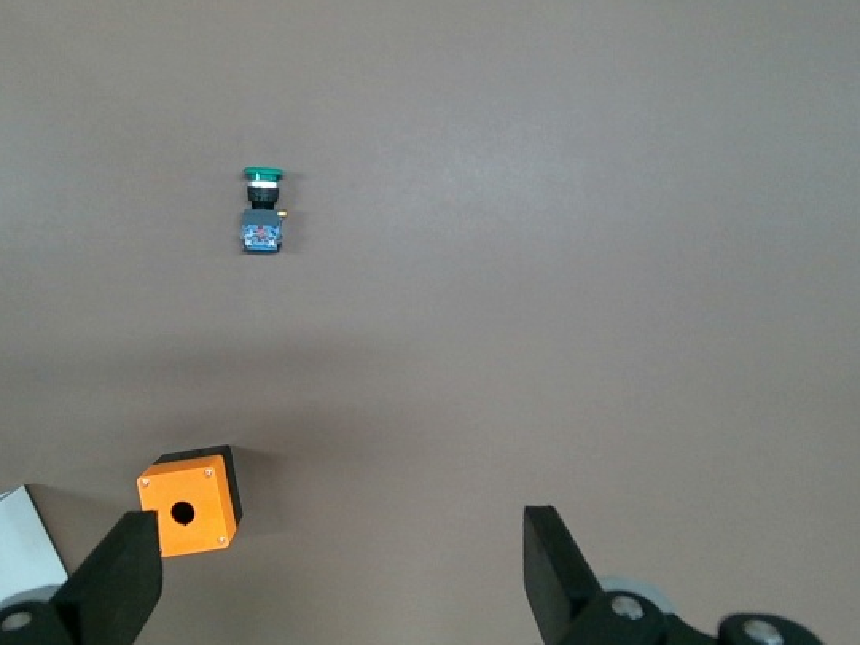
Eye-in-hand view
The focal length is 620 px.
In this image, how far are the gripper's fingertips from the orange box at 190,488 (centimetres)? The fingertips are 43.5 centimetres from the orange box at 190,488.
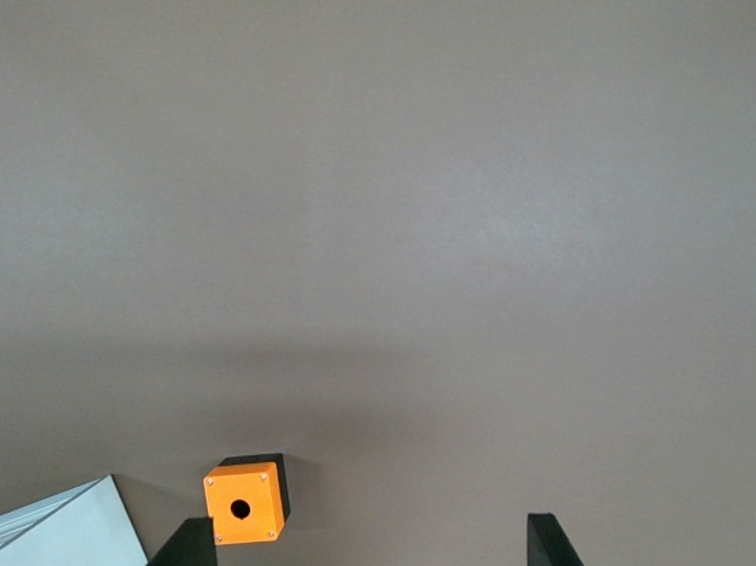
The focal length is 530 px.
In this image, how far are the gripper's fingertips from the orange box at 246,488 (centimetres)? The fingertips are 44.3 centimetres from the orange box at 246,488.
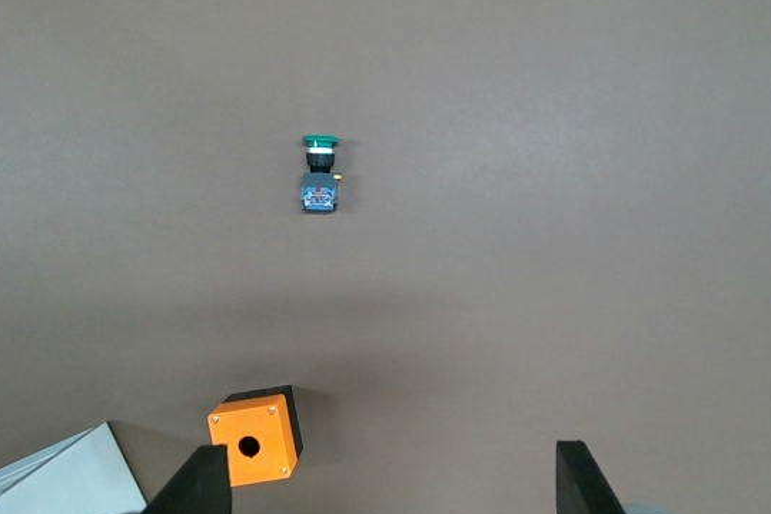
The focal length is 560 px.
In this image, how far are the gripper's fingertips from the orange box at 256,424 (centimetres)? The fingertips are 43.5 centimetres from the orange box at 256,424.
